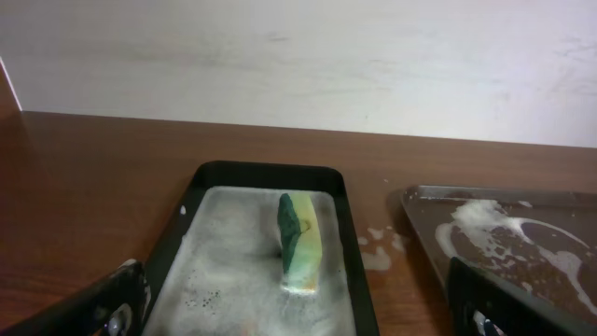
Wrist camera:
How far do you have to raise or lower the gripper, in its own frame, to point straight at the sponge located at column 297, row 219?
Down: 0.109 metres.
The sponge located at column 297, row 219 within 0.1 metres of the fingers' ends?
Nope.
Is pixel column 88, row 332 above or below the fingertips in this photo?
Below.
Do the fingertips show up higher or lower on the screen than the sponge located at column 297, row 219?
Lower.
